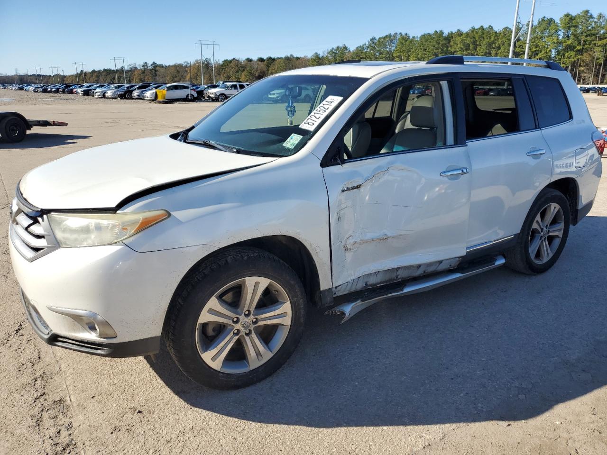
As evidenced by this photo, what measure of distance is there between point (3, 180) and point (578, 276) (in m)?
9.25

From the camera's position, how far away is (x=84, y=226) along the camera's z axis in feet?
7.98

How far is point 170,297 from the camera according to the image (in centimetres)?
249

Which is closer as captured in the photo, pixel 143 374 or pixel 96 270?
pixel 96 270

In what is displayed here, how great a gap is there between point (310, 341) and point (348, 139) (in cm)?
142

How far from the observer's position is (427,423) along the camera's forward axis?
261 cm

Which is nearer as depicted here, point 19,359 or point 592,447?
point 592,447

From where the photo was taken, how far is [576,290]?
4.29 metres

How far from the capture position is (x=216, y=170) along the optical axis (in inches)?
109

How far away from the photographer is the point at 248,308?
9.15 feet

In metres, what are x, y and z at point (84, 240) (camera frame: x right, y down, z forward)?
(-1.09, 0.07, 2.42)

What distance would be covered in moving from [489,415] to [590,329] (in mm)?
1481

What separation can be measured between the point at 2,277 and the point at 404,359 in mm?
3592

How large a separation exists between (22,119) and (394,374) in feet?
51.7

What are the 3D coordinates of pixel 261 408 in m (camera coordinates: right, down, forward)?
(-0.24, 1.02, 2.72)

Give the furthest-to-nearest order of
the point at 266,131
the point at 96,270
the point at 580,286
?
the point at 580,286 → the point at 266,131 → the point at 96,270

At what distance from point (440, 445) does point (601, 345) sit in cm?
170

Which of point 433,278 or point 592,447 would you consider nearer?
point 592,447

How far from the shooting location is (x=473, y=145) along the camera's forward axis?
12.1 ft

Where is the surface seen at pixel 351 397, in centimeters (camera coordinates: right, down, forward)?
(28, 99, 281)

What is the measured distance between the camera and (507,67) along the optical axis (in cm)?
414

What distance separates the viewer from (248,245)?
2.81 m

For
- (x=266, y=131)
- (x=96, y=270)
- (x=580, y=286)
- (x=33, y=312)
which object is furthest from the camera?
(x=580, y=286)
